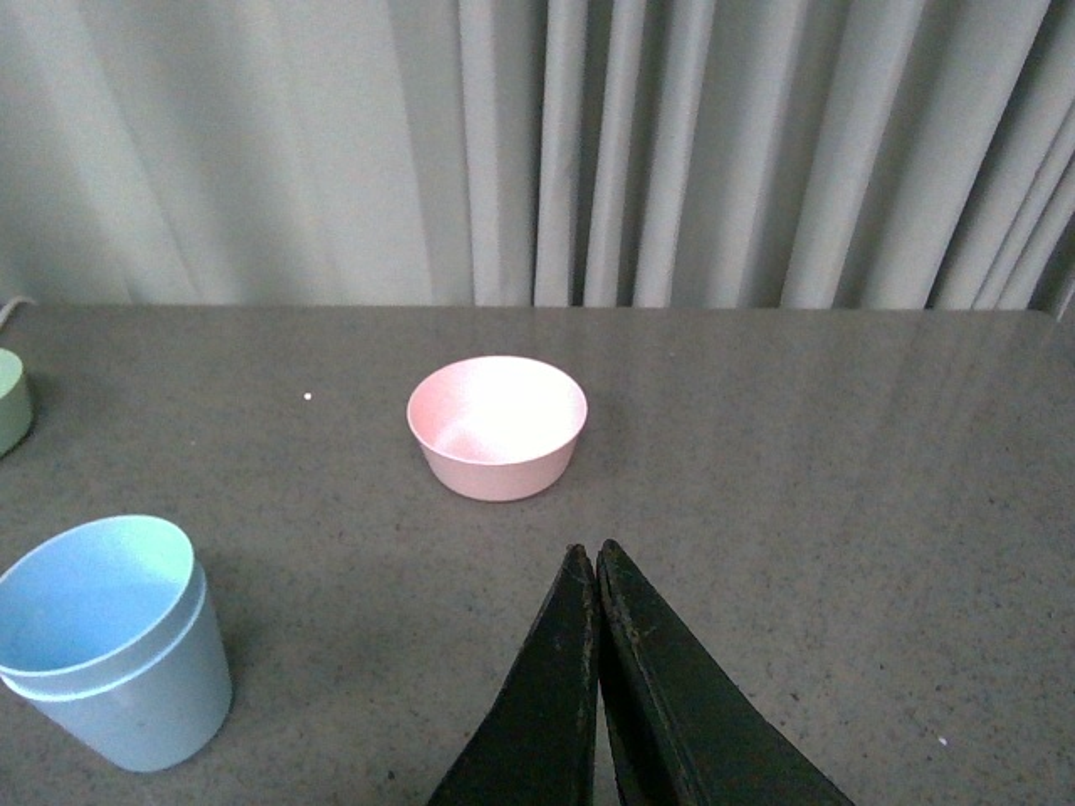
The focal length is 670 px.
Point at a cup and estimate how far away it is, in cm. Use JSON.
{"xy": [110, 633], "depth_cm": 31.0}
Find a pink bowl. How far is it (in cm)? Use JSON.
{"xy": [494, 420], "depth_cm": 50.1}
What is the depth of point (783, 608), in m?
0.371
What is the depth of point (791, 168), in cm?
61.3
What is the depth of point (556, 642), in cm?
7.6
